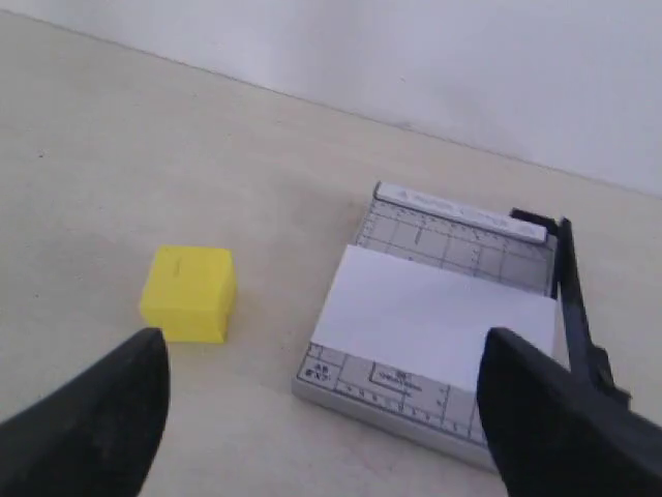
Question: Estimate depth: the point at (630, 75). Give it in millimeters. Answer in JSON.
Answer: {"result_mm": 481}

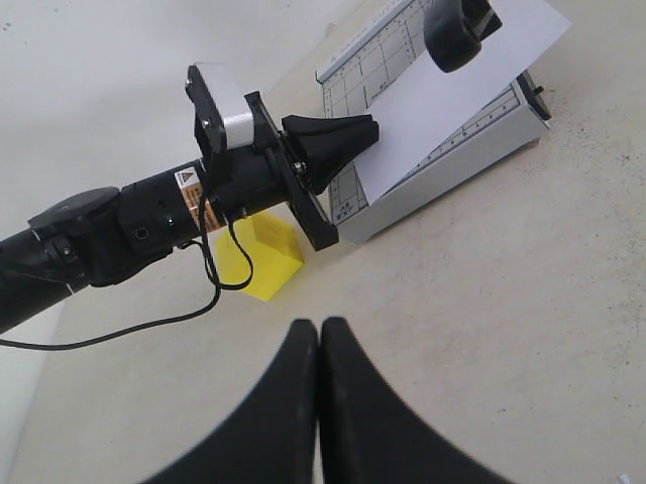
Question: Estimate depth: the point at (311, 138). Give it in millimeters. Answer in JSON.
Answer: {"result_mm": 367}

